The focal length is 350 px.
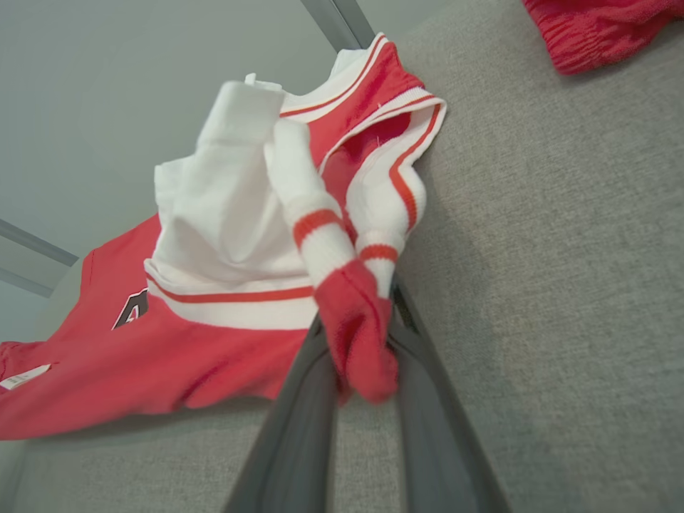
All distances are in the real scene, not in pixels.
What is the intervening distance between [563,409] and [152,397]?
17.7 centimetres

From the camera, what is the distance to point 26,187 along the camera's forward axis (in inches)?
31.32

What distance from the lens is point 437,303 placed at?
0.130 meters

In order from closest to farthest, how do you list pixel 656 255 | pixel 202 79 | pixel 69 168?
1. pixel 656 255
2. pixel 202 79
3. pixel 69 168

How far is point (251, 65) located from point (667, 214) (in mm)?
640

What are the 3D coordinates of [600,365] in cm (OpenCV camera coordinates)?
(7.2, 3.0, 9.3)

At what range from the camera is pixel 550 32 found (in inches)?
5.39

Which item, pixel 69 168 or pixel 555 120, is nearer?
pixel 555 120

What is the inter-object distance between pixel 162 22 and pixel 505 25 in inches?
22.54

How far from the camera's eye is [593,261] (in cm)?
10.6

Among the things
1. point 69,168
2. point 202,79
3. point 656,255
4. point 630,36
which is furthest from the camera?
point 69,168

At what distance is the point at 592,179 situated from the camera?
118 millimetres

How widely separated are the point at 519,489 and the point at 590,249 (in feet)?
0.244

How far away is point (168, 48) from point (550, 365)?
0.701m

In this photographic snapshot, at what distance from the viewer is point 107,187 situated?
31.56 inches

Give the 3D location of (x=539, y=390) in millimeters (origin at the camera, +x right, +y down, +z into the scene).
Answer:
(58, 39, 100)

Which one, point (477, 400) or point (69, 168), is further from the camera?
point (69, 168)

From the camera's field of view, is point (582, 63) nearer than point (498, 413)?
No

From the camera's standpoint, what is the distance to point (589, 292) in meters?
0.103

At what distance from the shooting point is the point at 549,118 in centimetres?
14.1

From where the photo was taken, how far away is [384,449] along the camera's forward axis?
0.119 m

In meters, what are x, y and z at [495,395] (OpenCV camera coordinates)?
(0.047, 0.043, 0.106)

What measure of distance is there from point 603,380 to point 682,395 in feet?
0.056
